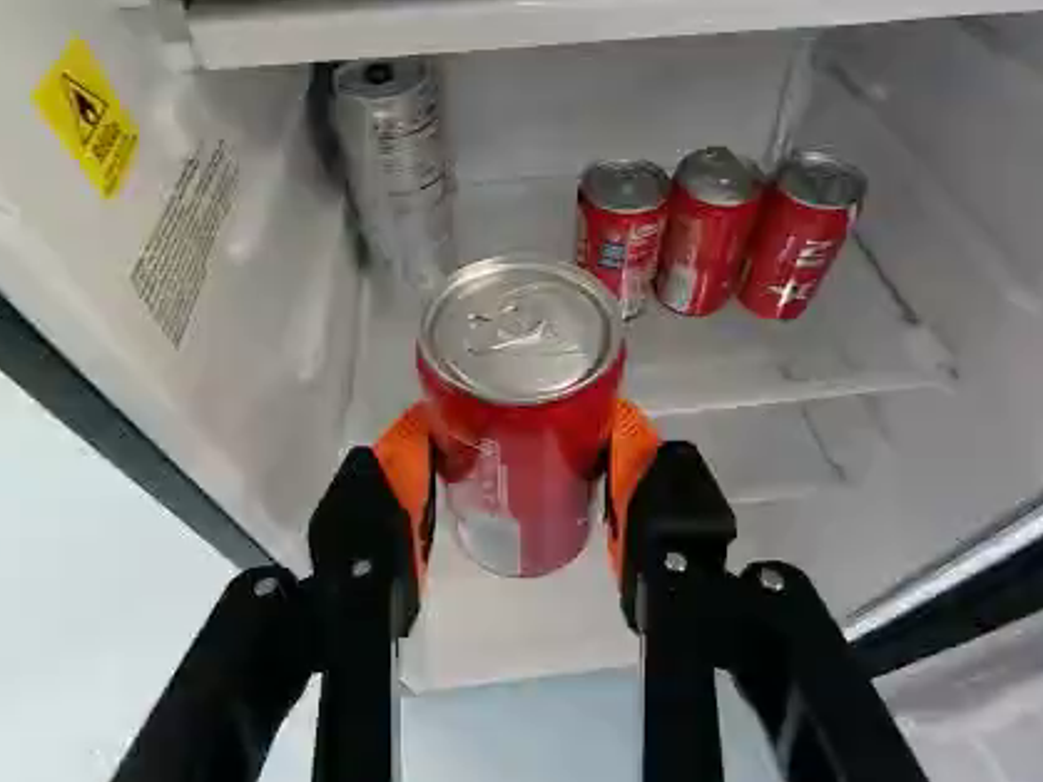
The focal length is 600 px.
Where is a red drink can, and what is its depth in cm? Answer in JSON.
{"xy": [715, 185], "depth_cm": 35.6}
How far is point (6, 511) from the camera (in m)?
0.743
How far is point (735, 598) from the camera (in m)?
0.123
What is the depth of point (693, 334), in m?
0.419
